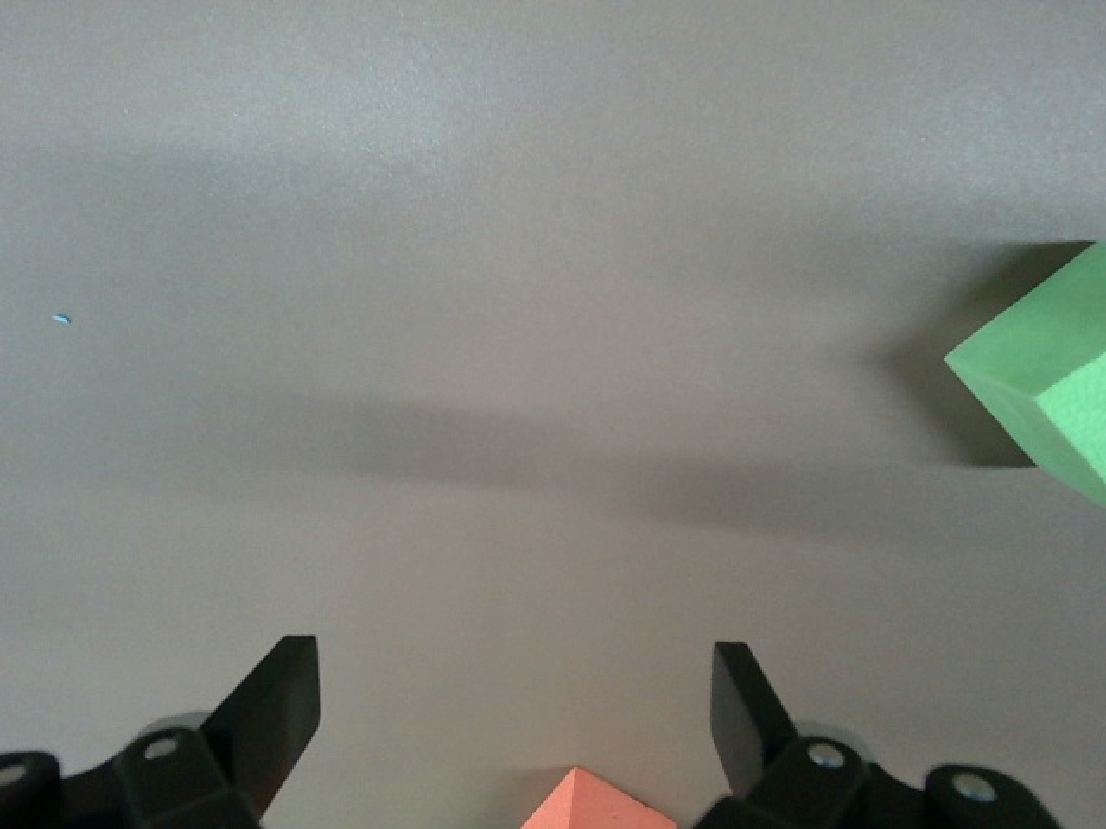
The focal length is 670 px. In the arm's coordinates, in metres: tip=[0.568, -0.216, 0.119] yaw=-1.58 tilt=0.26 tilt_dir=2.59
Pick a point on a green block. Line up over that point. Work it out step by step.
Green block: at (1034, 363)
Going straight down, the gripper lands at: (573, 478)
Error right in the image ≈ 0.147 m
Error up in the image ≈ 0.061 m
Image right, in the arm's axes = (cos(yaw), sin(yaw)) = (cos(-1.58), sin(-1.58)) = (-0.009, -1.000)
Image up, in the arm's axes = (-sin(yaw), cos(yaw)) = (1.000, -0.009)
Move = error right × image right + error up × image up = 0.147 × (-0.009, -1.000) + 0.061 × (1.000, -0.009) = (0.060, -0.148) m
Target = tip + move = (0.568, -0.216) + (0.060, -0.148) = (0.628, -0.364) m
Length of the move = √(0.060² + (-0.148)²) = 0.160 m
Already lined up (within 0.02 m)? 0.160 ≥ 0.02, so no
